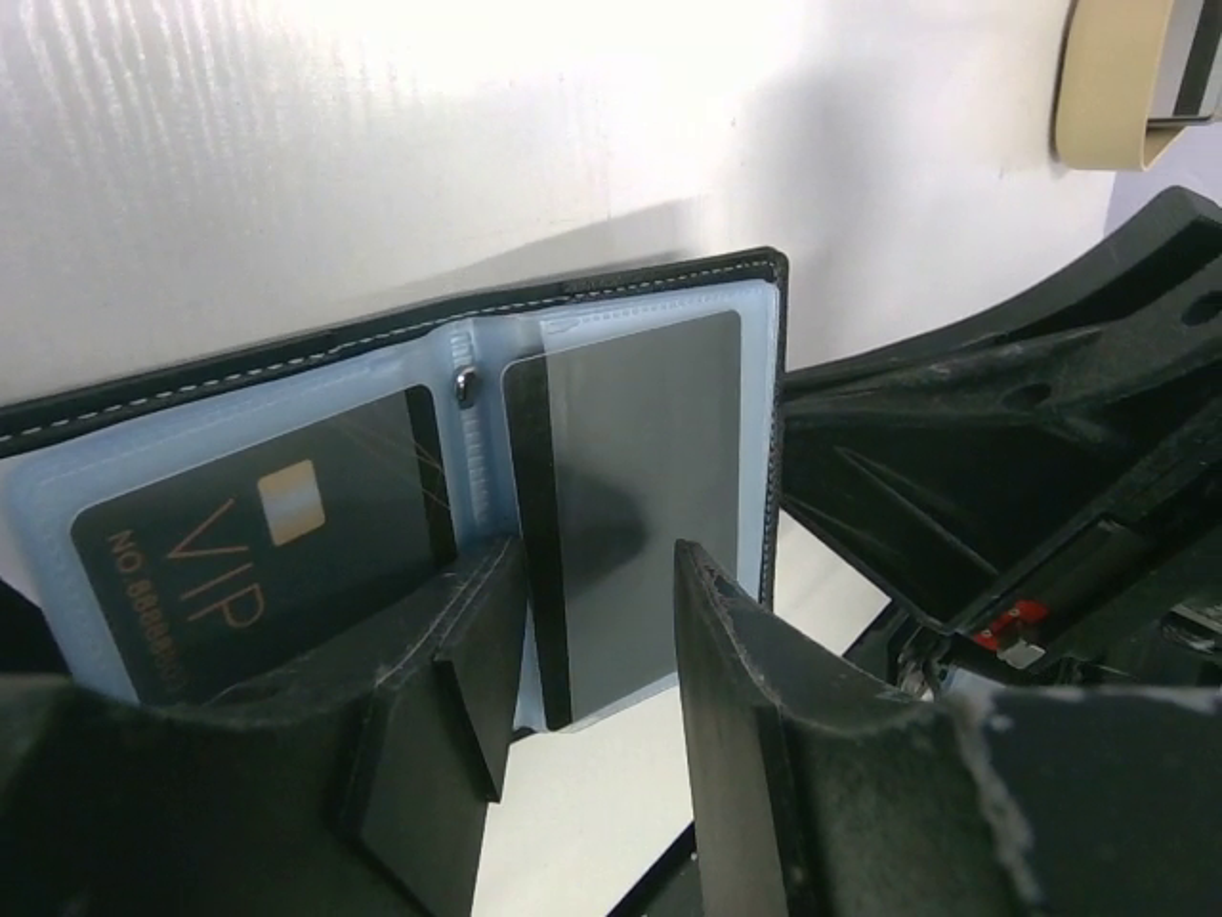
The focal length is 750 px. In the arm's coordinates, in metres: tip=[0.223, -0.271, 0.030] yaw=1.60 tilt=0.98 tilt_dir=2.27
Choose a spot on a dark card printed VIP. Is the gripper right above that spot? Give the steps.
Dark card printed VIP: at (243, 558)
Where the gripper would land: (589, 544)
Error right in the image ≈ -0.062 m
Error up in the image ≈ 0.018 m
Image right, in the arm's axes = (cos(yaw), sin(yaw)) = (cos(1.60), sin(1.60)) = (-0.029, 1.000)
Image up, in the arm's axes = (-sin(yaw), cos(yaw)) = (-1.000, -0.029)
Move = error right × image right + error up × image up = -0.062 × (-0.029, 1.000) + 0.018 × (-1.000, -0.029) = (-0.016, -0.063) m
Goal = tip + move = (0.223, -0.271) + (-0.016, -0.063) = (0.207, -0.334) m
Length of the move = √((-0.016)² + (-0.063)²) = 0.065 m
Lined up (within 0.02 m)? 0.065 ≥ 0.02, so no
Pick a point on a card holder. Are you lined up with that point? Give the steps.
Card holder: at (434, 402)
Where the gripper would land: (589, 544)
Error right in the image ≈ -0.028 m
Error up in the image ≈ 0.035 m
Image right, in the arm's axes = (cos(yaw), sin(yaw)) = (cos(1.60), sin(1.60)) = (-0.029, 1.000)
Image up, in the arm's axes = (-sin(yaw), cos(yaw)) = (-1.000, -0.029)
Move = error right × image right + error up × image up = -0.028 × (-0.029, 1.000) + 0.035 × (-1.000, -0.029) = (-0.034, -0.029) m
Goal = tip + move = (0.223, -0.271) + (-0.034, -0.029) = (0.189, -0.300) m
Length of the move = √((-0.034)² + (-0.029)²) = 0.045 m
Lined up (within 0.02 m)? 0.045 ≥ 0.02, so no
